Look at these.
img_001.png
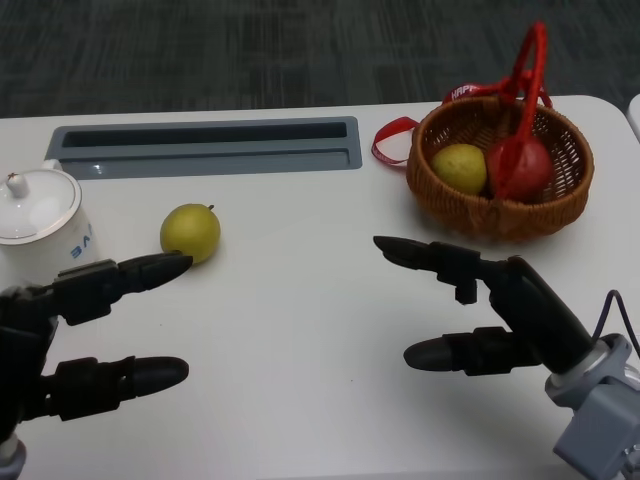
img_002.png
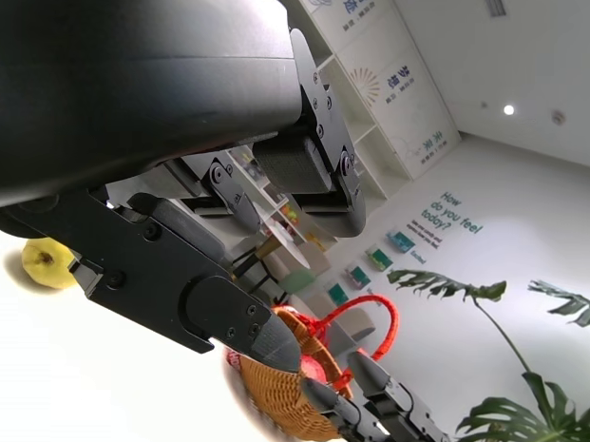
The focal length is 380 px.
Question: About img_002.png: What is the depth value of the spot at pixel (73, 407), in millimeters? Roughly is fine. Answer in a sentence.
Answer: The depth of the spot at pixel (73, 407) is 271 mm.

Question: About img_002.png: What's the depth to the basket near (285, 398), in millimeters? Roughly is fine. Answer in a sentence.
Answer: The scene depth at the basket near (285, 398) is 439 mm.

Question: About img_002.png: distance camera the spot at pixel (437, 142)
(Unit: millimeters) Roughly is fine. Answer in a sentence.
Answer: The spot at pixel (437, 142) has a depth from the camera of 4054 mm.

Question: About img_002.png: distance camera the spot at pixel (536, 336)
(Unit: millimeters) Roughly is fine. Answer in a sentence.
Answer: From the lens, the spot at pixel (536, 336) is about 2417 mm away.

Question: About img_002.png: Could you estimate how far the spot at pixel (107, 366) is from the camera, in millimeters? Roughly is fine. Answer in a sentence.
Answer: The distance between the lens and the spot at pixel (107, 366) is 324 mm.

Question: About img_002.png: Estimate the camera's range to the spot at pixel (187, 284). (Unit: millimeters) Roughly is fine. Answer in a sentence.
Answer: Relative to the camera, the spot at pixel (187, 284) sits at a depth of 101 mm.

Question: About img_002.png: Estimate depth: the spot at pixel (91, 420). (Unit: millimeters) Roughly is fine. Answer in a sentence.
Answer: The distance between the camera and the spot at pixel (91, 420) comes out to 276 mm.

